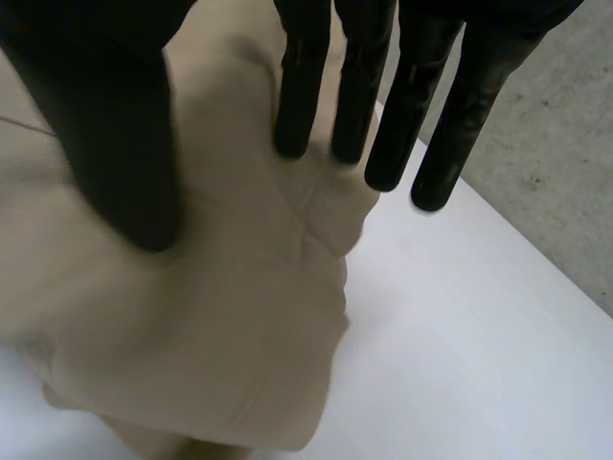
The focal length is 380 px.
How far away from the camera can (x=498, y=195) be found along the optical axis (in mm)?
636

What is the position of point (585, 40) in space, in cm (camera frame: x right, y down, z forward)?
(39.8, -26.2, 52.7)

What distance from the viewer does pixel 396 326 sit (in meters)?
0.361

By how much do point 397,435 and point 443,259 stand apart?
0.230 metres

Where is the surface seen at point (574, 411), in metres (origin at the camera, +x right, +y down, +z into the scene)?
(0.275, 0.188, 0.380)

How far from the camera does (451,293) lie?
425 mm

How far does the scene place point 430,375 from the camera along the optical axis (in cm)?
34.2

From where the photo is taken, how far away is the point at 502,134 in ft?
2.021

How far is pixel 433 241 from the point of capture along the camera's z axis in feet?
1.572

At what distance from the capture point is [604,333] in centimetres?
51.1

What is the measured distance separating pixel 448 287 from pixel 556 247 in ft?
0.935

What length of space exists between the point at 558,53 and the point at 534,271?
12.71 inches

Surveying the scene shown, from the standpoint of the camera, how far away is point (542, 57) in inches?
22.15

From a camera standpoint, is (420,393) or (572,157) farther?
(572,157)

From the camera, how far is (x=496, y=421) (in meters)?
0.341

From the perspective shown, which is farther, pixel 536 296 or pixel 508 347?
pixel 536 296

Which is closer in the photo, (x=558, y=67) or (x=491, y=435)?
(x=491, y=435)

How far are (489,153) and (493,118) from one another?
0.058m

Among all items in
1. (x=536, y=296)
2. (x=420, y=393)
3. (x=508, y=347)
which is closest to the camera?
(x=420, y=393)

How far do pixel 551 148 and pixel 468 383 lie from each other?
41.4 cm

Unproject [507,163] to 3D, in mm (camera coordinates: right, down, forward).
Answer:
(337, -105, 619)

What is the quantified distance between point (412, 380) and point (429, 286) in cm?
12.0

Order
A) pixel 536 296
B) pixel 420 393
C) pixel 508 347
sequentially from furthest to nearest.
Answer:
pixel 536 296 → pixel 508 347 → pixel 420 393
